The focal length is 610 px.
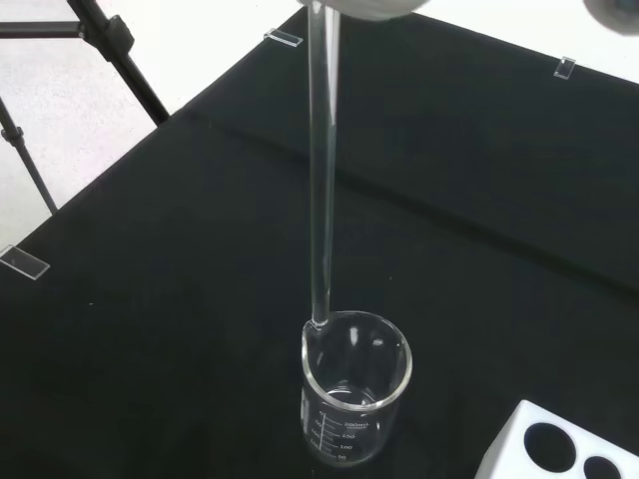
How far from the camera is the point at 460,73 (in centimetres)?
75.9

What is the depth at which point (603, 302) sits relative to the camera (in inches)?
21.11

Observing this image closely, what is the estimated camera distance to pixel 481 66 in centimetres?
77.2

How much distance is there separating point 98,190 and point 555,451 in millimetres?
452

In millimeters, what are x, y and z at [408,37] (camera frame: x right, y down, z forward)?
(113, -267, 806)

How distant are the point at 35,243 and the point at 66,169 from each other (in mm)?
1027

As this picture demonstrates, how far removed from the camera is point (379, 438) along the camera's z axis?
409 mm

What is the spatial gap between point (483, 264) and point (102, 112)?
4.447 feet

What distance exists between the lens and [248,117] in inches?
26.63

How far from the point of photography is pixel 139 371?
18.29 inches

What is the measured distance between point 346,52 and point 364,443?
1.733 feet

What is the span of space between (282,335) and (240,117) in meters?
0.287

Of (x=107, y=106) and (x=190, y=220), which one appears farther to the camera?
(x=107, y=106)

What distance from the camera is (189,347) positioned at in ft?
1.577

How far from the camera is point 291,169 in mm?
624

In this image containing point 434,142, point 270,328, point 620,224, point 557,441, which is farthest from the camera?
point 434,142

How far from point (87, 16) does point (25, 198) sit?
93.1cm

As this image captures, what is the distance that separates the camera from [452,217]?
0.594 metres

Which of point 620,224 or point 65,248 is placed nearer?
point 65,248

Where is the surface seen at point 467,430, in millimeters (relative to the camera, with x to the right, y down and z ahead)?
(107, 140, 450)

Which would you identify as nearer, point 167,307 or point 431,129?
point 167,307

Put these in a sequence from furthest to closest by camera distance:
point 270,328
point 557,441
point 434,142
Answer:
point 434,142
point 270,328
point 557,441

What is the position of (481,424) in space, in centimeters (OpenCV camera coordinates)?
(11.8, 13.7, 45.4)
